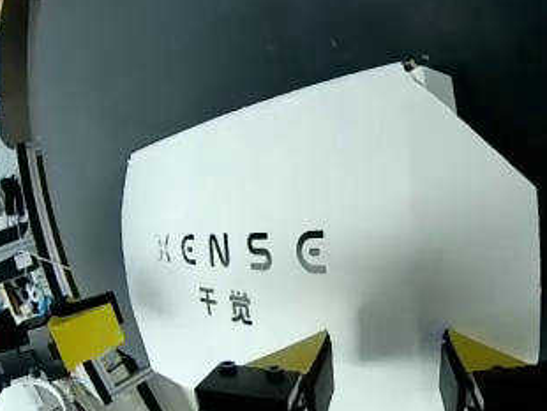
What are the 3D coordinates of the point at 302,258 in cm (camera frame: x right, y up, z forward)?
(1.0, -1.9, 13.6)

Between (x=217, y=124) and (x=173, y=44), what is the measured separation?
0.122 metres

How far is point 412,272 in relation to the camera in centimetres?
10.7

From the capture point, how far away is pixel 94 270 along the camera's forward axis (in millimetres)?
512

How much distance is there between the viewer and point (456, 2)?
0.118m

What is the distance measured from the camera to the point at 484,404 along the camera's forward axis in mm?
61

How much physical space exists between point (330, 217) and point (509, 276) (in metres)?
0.062

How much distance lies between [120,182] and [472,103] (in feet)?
1.078

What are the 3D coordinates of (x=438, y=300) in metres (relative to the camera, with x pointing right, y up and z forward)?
(0.049, -0.030, 0.102)

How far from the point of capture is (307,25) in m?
0.168

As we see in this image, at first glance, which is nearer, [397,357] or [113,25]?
[397,357]

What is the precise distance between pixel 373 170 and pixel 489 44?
0.226ft

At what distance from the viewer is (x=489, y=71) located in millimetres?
116

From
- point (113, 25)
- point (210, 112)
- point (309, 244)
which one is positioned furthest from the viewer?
point (113, 25)

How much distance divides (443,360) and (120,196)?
34.5 cm

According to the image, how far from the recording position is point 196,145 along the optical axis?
18.4 cm

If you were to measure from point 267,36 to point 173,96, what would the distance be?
0.328 feet

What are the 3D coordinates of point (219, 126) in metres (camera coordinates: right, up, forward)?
(-0.026, 0.036, 0.170)

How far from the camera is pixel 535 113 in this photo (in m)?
0.107

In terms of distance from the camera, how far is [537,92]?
10.5 cm

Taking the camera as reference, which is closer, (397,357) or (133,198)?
(397,357)

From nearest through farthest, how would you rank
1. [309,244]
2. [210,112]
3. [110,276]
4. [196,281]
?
[309,244]
[196,281]
[210,112]
[110,276]

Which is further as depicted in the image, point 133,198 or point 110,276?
point 110,276
